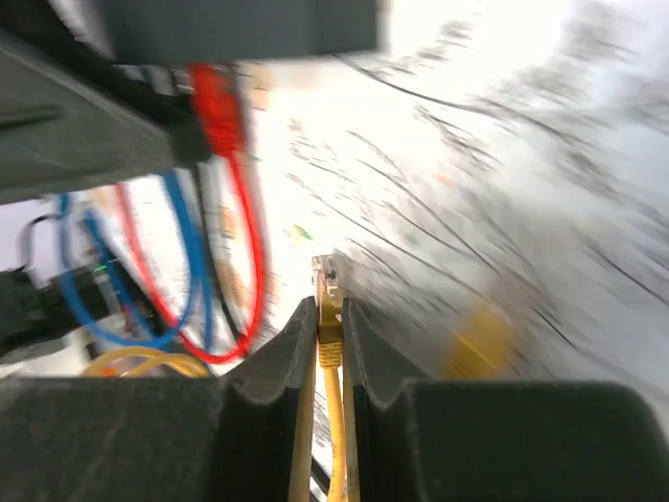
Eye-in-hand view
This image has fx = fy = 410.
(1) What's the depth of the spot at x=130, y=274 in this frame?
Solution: 41.6 centimetres
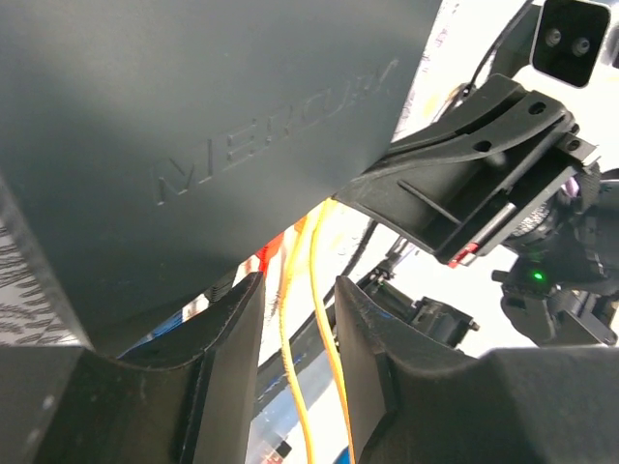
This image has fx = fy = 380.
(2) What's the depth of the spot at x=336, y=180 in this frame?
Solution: 16.8 centimetres
